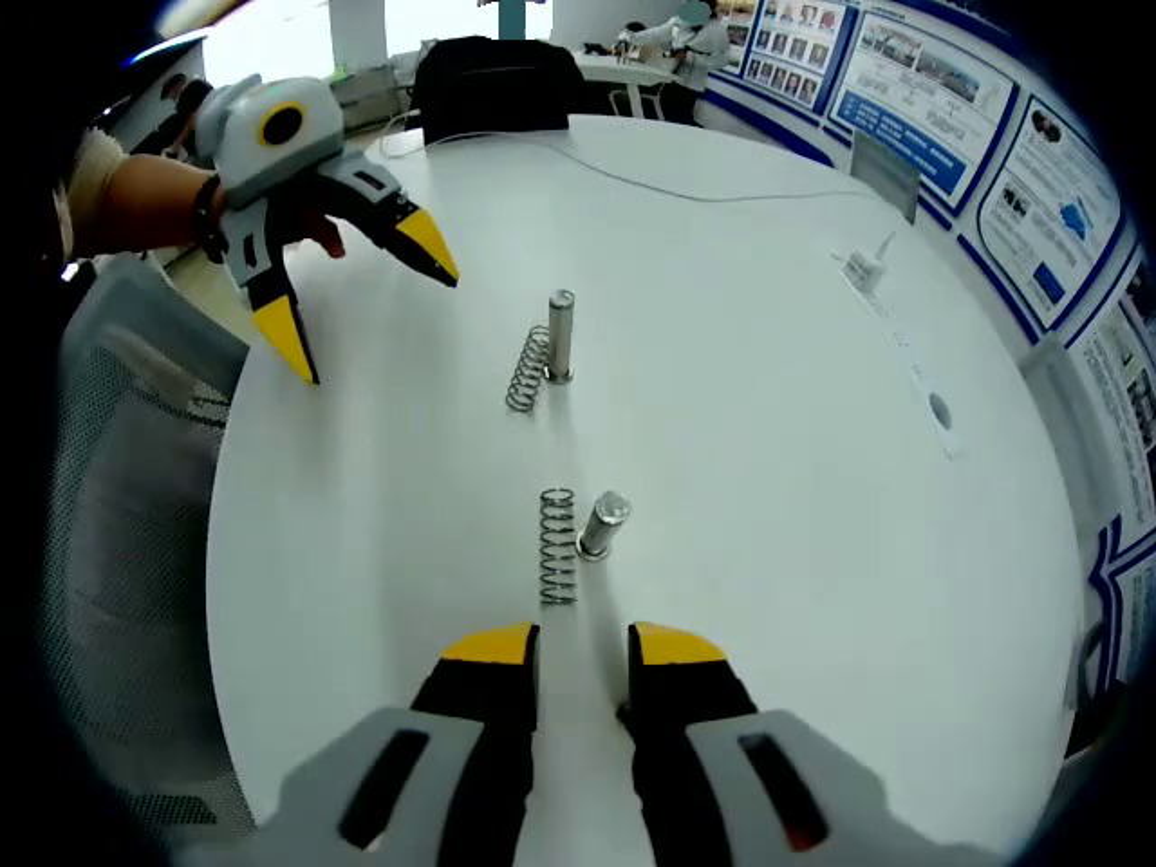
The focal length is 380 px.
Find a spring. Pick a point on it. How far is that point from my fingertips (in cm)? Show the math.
Where the fingertips would meet: pixel (596, 623), depth ≈ 12.5 cm
Spring: pixel (555, 504), depth ≈ 17.7 cm
Ahead = object depth − fingertip depth = 17.7 − 12.5 = 5.2 cm
Right of the fingertips ≈ -1.8 cm
Down from the fingertips ≈ -3.5 cm
Straight-line distance = √(ahead² + right² + down²) = √(5.2² + (-1.8)² + (-3.5)²) = 6.5 cm
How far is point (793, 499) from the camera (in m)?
0.190
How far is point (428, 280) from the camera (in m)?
0.243
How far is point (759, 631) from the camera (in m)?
0.156
